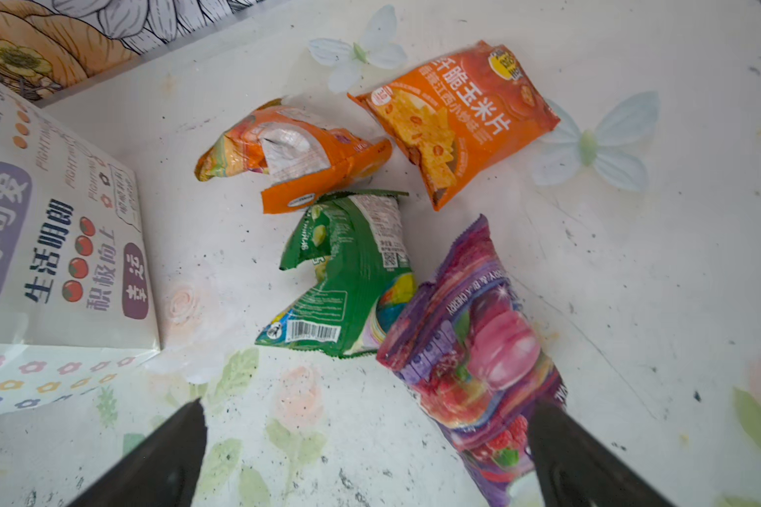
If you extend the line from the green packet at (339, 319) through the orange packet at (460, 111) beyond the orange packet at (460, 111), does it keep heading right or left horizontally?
right

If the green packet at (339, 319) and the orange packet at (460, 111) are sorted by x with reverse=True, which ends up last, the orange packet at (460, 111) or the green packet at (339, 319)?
the green packet

